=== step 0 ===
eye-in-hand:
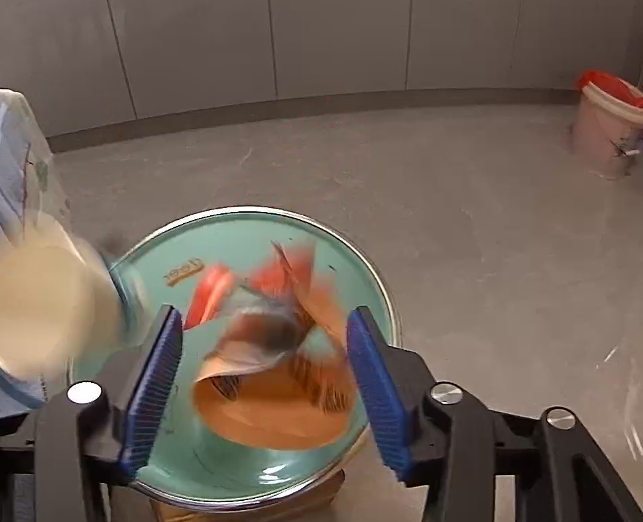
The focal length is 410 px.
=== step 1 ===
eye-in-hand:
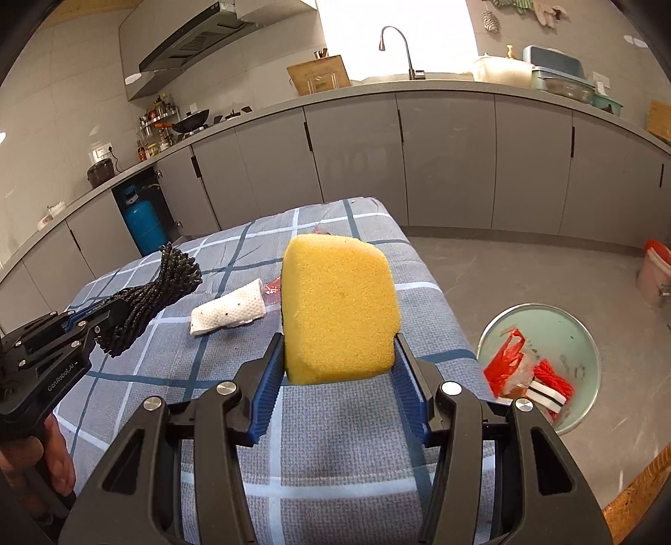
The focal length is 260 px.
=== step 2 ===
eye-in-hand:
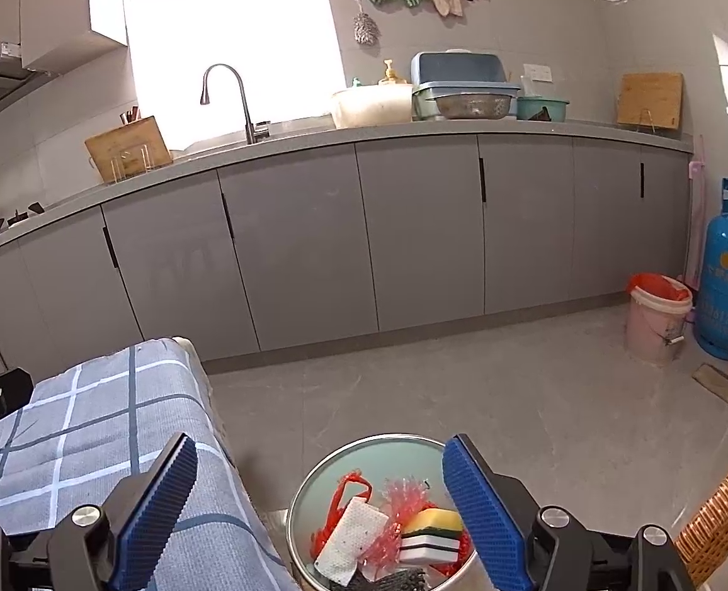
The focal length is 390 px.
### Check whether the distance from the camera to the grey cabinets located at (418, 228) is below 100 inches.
Yes

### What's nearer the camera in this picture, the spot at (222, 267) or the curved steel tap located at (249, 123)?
The spot at (222, 267) is closest.

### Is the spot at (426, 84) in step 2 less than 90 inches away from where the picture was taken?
Yes

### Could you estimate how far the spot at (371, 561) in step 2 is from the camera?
About 15 inches from the camera.

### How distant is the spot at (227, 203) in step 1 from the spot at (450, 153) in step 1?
I'd say 51 inches.

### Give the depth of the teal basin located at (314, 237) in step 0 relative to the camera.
I'd say 12 inches.

